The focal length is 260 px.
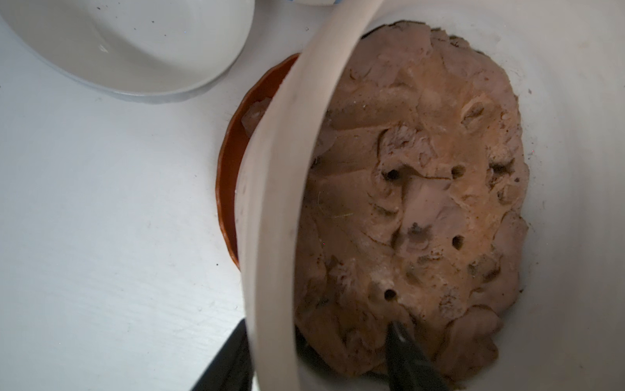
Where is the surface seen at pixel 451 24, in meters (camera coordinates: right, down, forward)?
(0.065, -0.075, 0.117)

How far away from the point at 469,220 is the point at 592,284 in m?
0.080

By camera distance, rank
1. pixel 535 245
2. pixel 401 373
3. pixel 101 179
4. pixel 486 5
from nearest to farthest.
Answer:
pixel 401 373 < pixel 486 5 < pixel 535 245 < pixel 101 179

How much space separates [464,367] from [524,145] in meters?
0.125

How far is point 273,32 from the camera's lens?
0.208 meters

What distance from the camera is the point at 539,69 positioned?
5.02 inches

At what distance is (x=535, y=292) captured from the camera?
0.515ft

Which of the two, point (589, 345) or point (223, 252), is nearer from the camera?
point (589, 345)

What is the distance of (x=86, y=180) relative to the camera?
0.180 metres

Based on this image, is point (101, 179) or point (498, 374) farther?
point (101, 179)

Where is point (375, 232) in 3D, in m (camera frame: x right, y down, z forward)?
(0.029, 0.016, 0.121)

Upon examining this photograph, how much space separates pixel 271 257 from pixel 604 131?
0.175 meters

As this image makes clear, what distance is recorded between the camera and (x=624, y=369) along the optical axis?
4.86 inches

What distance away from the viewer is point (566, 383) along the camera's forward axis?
13.4cm

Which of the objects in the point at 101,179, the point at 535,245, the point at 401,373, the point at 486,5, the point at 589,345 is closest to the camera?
the point at 401,373

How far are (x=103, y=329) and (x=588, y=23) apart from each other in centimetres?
31.2

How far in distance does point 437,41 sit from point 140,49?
0.596ft

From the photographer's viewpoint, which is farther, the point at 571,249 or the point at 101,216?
the point at 101,216

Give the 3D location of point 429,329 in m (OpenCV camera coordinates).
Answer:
(0.062, 0.065, 0.138)

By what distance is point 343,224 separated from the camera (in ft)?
0.392

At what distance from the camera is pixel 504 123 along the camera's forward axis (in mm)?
134

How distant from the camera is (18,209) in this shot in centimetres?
17.1

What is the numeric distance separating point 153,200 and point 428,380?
7.62 inches
